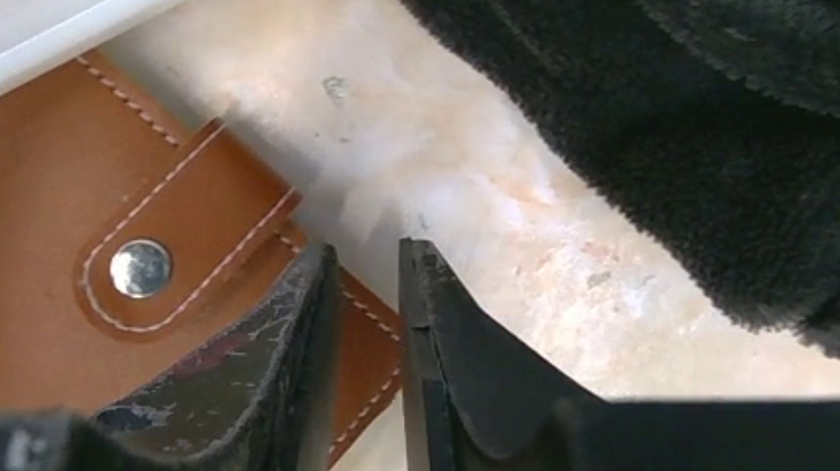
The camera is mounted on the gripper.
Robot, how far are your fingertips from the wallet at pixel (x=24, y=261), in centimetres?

6 centimetres

